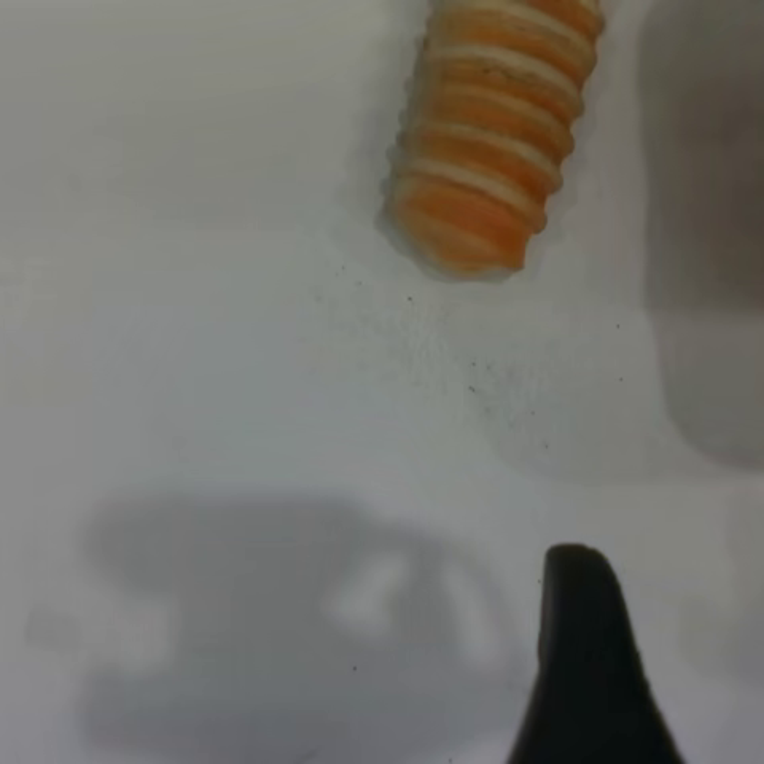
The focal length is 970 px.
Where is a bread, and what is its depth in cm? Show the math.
Pixel: (494, 129)
Edge pixels: (408, 108), (572, 149)
Span in the image = √((572 - 408)² + (149 - 108)²) = 169 px
Physical span ≈ 5.5 cm
Depth = focal length · physical span / span in the image = 970 · 5.5 / 169 = 31.6 cm
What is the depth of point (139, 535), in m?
0.321
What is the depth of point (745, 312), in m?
0.370
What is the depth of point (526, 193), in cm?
31.1
